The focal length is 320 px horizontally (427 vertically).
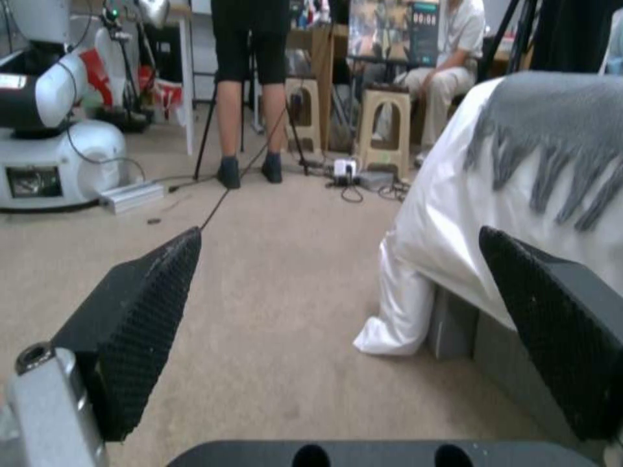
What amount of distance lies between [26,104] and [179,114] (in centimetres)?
143.0

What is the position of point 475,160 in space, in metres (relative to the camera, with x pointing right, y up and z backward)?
(0.314, 0.108, -0.612)

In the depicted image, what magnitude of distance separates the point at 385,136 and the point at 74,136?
165.4 centimetres

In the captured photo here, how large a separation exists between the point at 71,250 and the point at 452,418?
4.065ft

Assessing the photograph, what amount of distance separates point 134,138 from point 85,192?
1151mm

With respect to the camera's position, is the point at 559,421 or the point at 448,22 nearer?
the point at 559,421

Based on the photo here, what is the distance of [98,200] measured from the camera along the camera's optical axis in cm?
137.6

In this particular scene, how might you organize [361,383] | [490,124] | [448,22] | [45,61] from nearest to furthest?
[490,124]
[361,383]
[45,61]
[448,22]

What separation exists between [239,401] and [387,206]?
3.855ft

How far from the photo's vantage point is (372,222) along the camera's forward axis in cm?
149.0

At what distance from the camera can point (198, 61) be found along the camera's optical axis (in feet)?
10.263

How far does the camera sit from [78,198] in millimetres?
1309

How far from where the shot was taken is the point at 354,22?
1841 mm

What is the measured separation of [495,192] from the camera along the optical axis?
562mm

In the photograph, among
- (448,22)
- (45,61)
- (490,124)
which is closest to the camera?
(490,124)

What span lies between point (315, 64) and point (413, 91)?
29.27 inches

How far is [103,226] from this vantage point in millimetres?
1250

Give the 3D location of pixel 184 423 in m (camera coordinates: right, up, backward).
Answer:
(-0.262, -0.291, -0.647)

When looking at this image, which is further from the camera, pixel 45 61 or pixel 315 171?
pixel 315 171

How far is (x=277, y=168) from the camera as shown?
72.42 inches

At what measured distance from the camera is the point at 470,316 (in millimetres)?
768

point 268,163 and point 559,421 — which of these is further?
point 268,163

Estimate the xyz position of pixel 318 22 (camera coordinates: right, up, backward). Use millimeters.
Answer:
(40, 1189, -2358)
